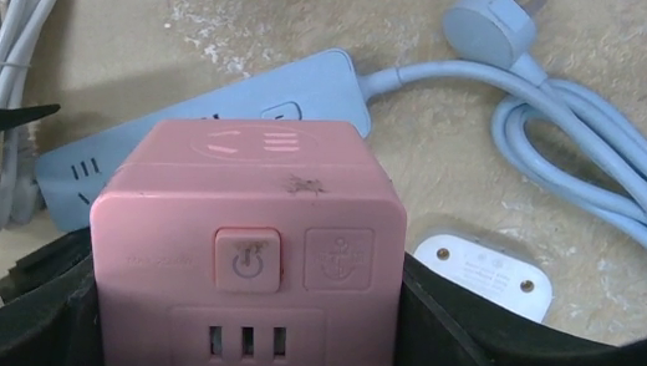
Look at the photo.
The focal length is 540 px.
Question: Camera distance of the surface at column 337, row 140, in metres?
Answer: 0.131 metres from the camera.

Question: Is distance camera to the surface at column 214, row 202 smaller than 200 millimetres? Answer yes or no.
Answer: yes

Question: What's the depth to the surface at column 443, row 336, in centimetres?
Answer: It's 8.0 centimetres away.

